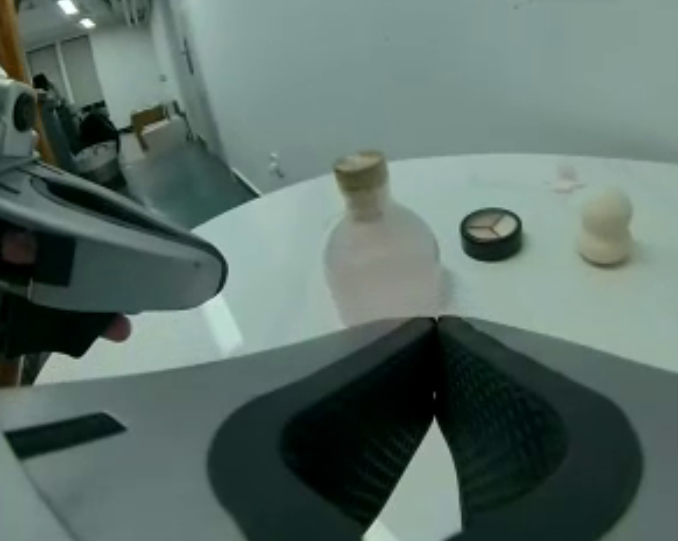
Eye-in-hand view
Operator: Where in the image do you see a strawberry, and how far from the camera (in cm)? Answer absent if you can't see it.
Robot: absent
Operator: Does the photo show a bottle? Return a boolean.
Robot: True
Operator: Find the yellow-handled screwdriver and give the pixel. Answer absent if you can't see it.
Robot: absent
